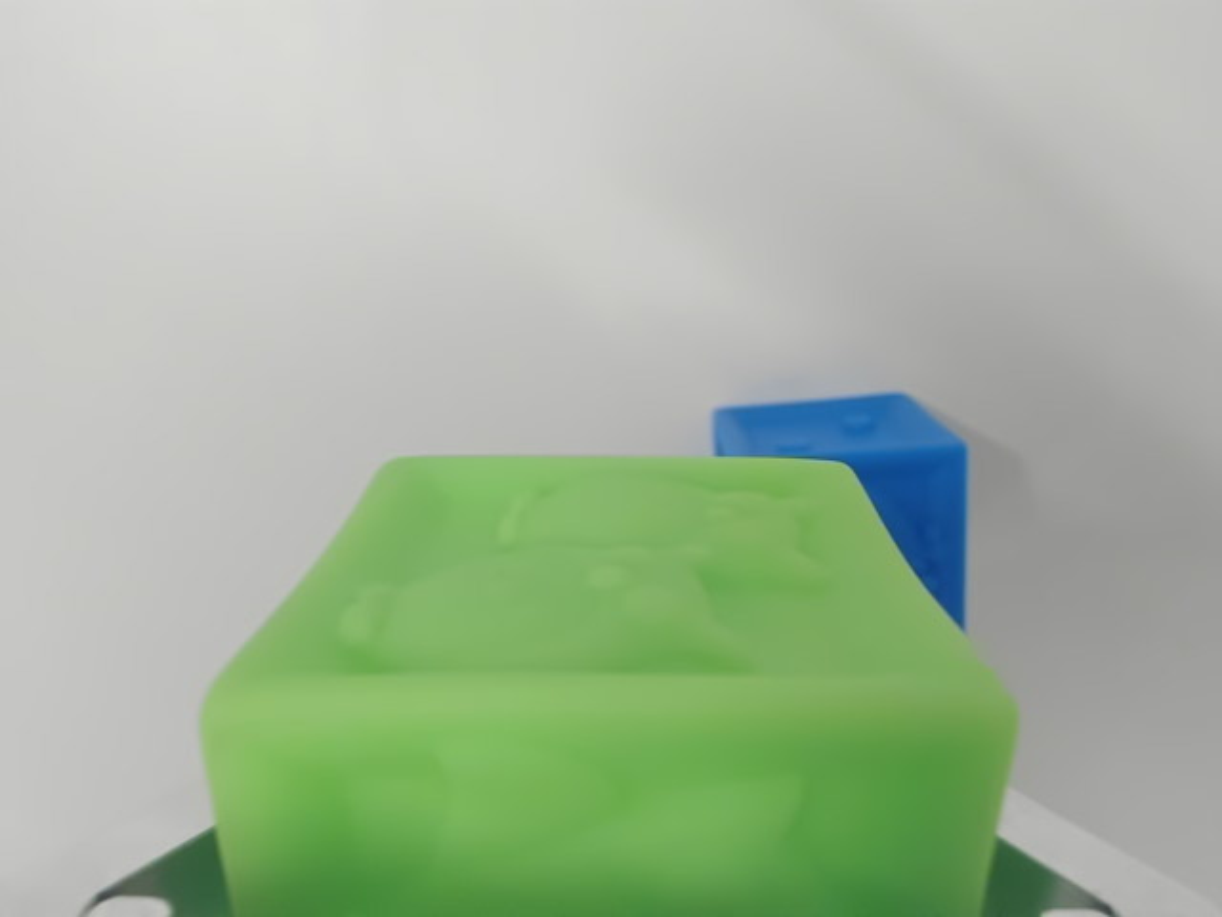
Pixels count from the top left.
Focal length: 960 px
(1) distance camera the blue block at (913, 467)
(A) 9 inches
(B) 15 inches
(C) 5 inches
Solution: (A)
